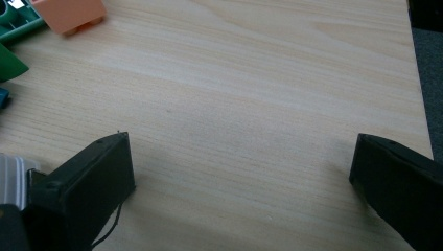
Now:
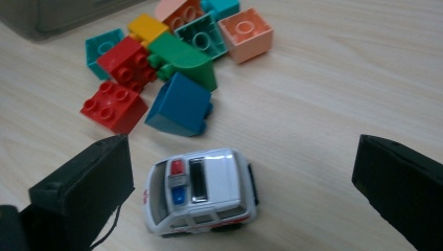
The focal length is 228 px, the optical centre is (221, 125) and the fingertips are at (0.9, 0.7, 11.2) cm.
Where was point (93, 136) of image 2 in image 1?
out of view
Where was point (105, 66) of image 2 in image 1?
out of view
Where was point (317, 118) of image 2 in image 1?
[157, 93]
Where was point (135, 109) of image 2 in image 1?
out of view
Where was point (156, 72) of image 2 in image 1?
out of view
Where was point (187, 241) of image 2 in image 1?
out of view
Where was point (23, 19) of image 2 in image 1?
out of view
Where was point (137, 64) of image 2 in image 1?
out of view
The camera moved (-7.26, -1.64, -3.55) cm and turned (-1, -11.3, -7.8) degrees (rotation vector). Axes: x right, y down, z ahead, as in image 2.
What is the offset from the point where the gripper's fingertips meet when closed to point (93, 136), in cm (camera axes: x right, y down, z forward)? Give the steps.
In image 1: out of view, so can't triangulate
Depth by eye ≈ 17.1 cm
Right of the camera = (x - centre x) × depth / focal length = (93 - 221) × 17.1 / 228 = -9.6 cm
Down from the camera = (y - centre y) × depth / focal length = (136 - 125) × 17.1 / 228 = 0.8 cm
Offset = (right, down, depth) - fingertips = (-9.6, 0.8, 17.1) - (0.9, 0.7, 11.2) = (-10.5, 0.1, 5.9) cm
Would closing now pinch that exact spot? no
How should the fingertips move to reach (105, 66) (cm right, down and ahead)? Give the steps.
In image 1: out of view, so can't triangulate
Depth by eye ≈ 16.0 cm
Right of the camera = (x - centre x) × depth / focal length = (105 - 221) × 16.0 / 228 = -8.1 cm
Down from the camera = (y - centre y) × depth / focal length = (66 - 125) × 16.0 / 228 = -4.1 cm
Offset = (right, down, depth) - fingertips = (-8.1, -4.1, 16.0) - (0.9, 0.7, 11.2) = (-9.0, -4.8, 4.8) cm
Would closing now pinch that exact spot? no
